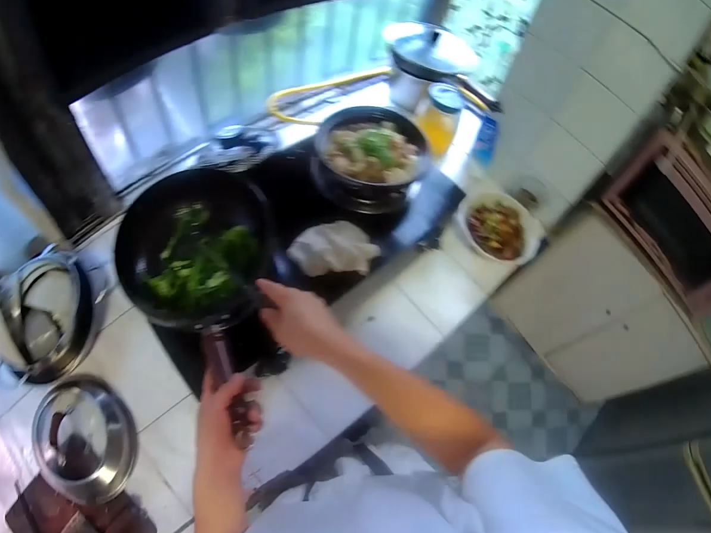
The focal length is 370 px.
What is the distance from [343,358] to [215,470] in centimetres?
18.8

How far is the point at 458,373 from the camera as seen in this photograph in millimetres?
1402

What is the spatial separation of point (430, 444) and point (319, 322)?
18.7cm

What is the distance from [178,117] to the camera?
30.37 inches

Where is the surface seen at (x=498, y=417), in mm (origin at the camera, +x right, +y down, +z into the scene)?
(594, 615, 1345)

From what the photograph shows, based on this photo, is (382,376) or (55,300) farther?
(55,300)

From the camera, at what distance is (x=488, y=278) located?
75.3 centimetres

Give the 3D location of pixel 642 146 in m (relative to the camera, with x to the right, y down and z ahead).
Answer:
(0.650, -0.279, 0.610)

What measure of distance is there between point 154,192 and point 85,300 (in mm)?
245

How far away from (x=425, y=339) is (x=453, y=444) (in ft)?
1.180

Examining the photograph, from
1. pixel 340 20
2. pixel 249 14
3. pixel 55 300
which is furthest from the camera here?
pixel 340 20

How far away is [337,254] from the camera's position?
2.053 feet

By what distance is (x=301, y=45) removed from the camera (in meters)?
0.874

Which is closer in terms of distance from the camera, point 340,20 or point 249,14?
point 249,14

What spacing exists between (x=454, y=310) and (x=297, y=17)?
820mm

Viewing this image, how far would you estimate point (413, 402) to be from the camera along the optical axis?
14.32 inches

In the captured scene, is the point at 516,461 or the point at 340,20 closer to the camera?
the point at 516,461

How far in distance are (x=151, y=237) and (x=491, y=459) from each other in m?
0.601

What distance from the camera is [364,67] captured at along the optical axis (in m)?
1.086

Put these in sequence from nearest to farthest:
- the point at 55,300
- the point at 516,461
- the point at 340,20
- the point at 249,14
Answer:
the point at 516,461
the point at 55,300
the point at 249,14
the point at 340,20

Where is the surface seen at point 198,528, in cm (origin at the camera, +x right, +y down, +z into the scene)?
(-17.6, 29.3, 30.7)

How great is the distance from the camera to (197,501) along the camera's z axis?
31.7 cm

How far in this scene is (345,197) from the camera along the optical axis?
754mm
